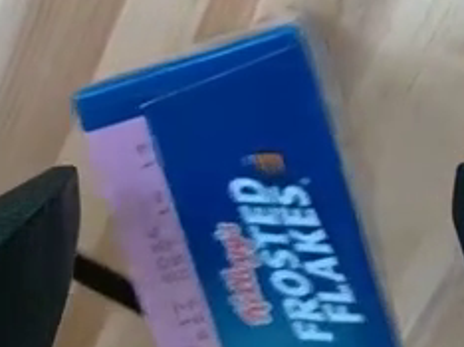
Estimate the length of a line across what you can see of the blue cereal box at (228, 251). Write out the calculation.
Actual size ≈ 4.2 cm
Edges: (133, 281), (354, 213)
Apparent size = √((354 − 133)² + (281 − 213)²) = 231 px
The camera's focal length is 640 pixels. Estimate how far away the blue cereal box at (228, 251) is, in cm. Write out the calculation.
Distance from the camera = focal length × actual size / apparent size = 640 × 4.2 / 231 = 11.6 cm
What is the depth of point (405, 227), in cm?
23.2
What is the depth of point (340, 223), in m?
0.111
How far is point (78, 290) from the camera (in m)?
0.257
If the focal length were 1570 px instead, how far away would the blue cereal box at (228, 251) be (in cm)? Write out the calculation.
Distance from the camera = focal length × actual size / apparent size = 1570 × 4.2 / 231 = 28.5 cm
